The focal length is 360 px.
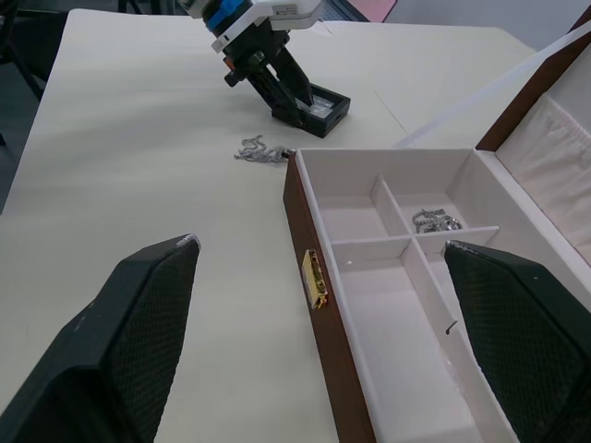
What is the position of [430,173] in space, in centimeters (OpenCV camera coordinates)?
(12.2, -4.2, 32.1)

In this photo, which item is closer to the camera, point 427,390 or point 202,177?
point 427,390

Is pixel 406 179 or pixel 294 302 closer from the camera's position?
pixel 294 302

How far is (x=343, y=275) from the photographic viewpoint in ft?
0.88

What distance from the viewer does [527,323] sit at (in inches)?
2.70

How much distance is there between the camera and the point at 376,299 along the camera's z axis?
0.26 metres

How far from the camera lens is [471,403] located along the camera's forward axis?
212 millimetres

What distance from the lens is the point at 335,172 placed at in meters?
0.30

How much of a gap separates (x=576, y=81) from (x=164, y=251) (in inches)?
12.47

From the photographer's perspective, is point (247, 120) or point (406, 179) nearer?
point (406, 179)

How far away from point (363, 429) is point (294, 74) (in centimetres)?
33.4

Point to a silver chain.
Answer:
(435, 220)

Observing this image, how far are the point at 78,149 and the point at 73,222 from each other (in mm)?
94

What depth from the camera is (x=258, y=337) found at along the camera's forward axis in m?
0.23

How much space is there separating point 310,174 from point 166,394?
0.24m

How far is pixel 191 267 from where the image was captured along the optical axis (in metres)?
0.10

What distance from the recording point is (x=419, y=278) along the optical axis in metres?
0.26

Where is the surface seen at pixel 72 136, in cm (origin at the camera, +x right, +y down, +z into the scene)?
(-21.3, -8.1, 34.4)
